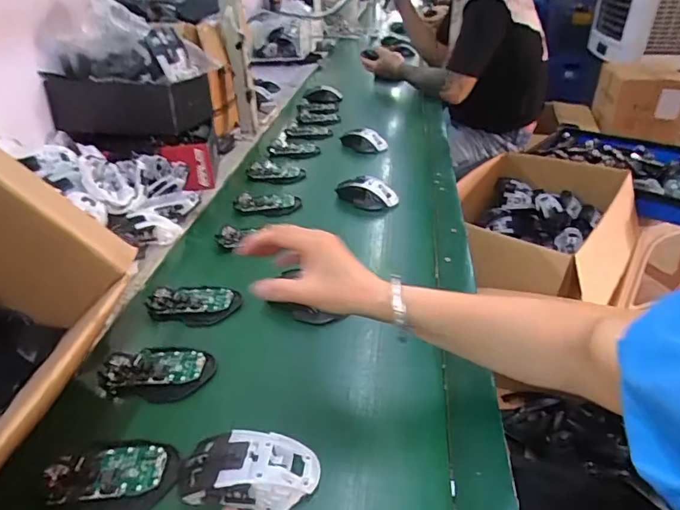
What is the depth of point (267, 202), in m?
0.841
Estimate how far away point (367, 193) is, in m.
0.846
